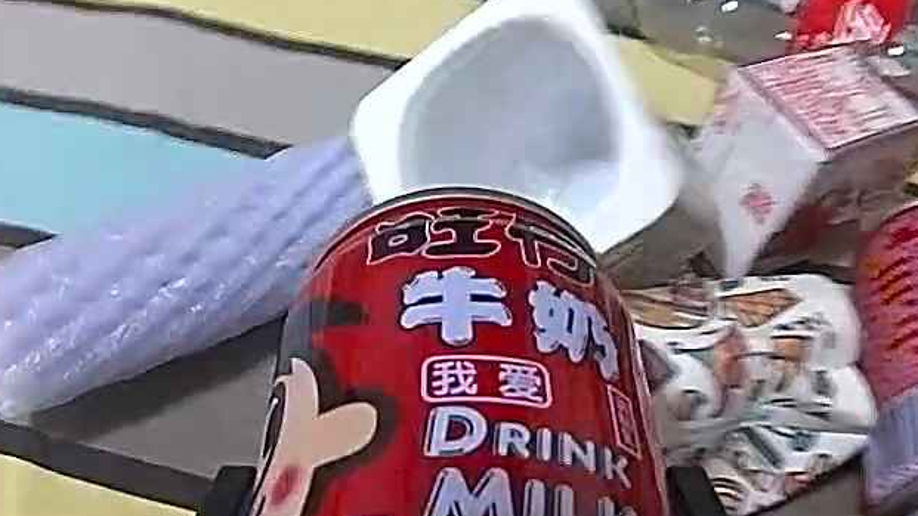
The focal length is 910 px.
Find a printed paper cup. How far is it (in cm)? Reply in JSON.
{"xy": [753, 383], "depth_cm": 17.0}
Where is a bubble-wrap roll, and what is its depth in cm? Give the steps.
Location: (169, 280)
Endpoints: (148, 210), (200, 350)
Size in pixels = √((200 − 148)² + (350 − 210)²) = 149 px
True size ≈ 3.0 cm
Depth = focal length × true size / size in pixels = 910 × 3.0 / 149 = 18.3 cm
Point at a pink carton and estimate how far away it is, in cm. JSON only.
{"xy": [804, 147], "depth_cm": 20.2}
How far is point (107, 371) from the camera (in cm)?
16.2
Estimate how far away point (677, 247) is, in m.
0.19
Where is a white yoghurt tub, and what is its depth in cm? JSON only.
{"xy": [524, 117], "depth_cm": 17.9}
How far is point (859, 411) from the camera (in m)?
0.17
